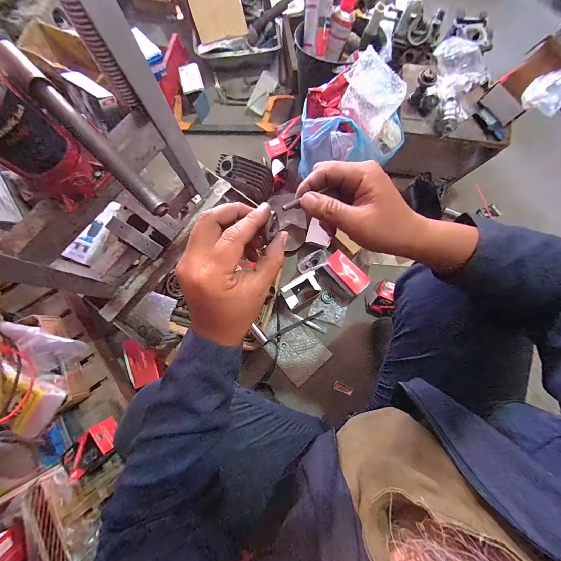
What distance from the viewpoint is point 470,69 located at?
610 millimetres

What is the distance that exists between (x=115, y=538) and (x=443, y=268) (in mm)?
423

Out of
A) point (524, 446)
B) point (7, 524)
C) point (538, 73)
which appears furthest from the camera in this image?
point (538, 73)

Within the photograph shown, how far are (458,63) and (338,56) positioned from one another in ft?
1.046

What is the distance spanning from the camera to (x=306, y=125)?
55.2 centimetres

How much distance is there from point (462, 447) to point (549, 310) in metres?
0.170

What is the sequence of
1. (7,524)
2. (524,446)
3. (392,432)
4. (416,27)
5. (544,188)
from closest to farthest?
(524,446) < (392,432) < (7,524) < (416,27) < (544,188)

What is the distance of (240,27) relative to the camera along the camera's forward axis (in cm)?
81.7

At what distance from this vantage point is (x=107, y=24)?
0.838 ft

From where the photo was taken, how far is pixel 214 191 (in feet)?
1.914

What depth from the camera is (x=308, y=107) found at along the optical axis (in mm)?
564

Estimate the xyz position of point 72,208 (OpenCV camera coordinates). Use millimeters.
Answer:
(-273, -95, 325)

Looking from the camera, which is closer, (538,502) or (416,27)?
(538,502)

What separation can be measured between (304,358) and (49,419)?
0.580 m

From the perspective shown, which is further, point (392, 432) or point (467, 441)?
point (392, 432)

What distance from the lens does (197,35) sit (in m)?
0.824

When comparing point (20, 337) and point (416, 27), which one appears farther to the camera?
point (416, 27)

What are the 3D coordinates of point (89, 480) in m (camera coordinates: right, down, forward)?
(-0.371, 0.388, 0.482)

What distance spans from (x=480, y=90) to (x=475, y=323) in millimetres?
668

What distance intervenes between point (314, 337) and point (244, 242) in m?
0.563

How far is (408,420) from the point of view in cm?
29.9

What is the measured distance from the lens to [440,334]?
1.180 feet

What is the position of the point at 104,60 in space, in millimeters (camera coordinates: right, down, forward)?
(-209, -261, 294)
